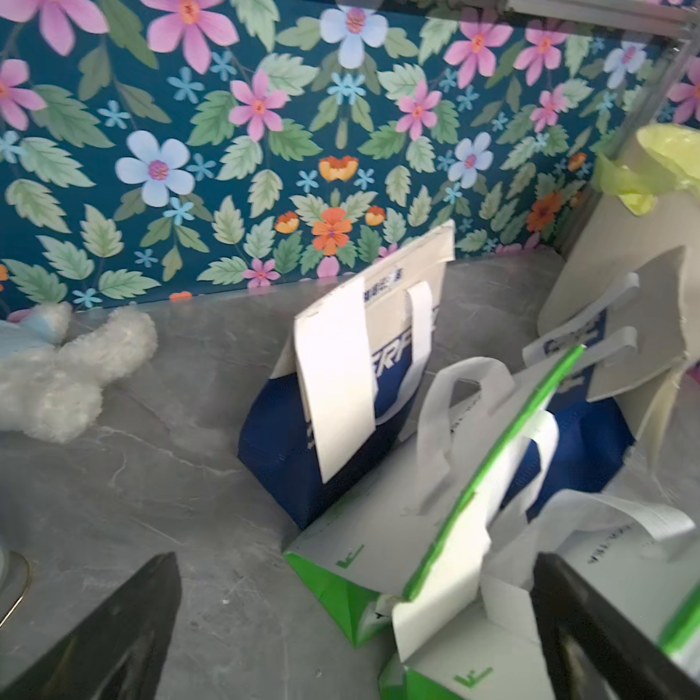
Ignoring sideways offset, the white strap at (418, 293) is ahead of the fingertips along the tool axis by 28 cm.
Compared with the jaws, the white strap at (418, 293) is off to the right.
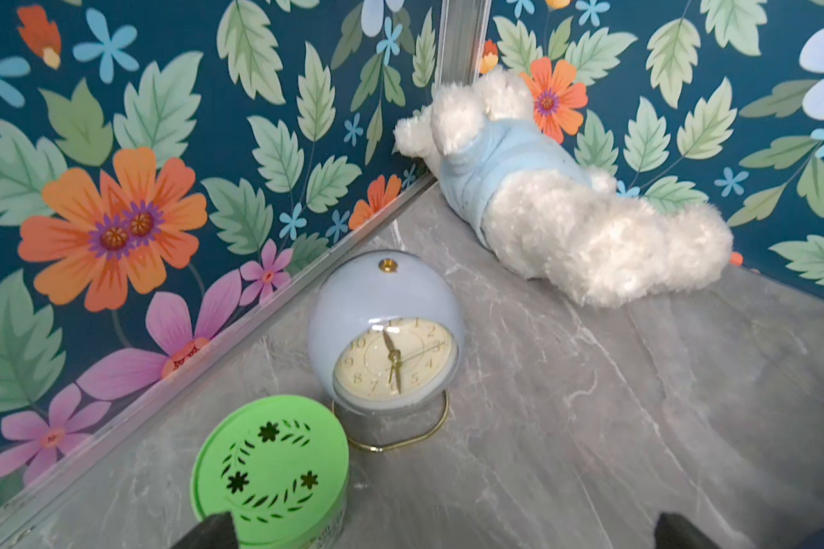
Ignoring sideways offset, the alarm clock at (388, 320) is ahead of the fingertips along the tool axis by 13 cm.
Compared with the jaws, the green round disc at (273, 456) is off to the left.
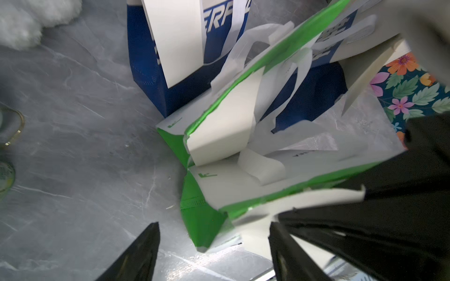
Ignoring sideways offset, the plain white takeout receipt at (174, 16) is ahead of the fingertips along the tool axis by 16 cm.
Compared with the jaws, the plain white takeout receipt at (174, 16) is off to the left.
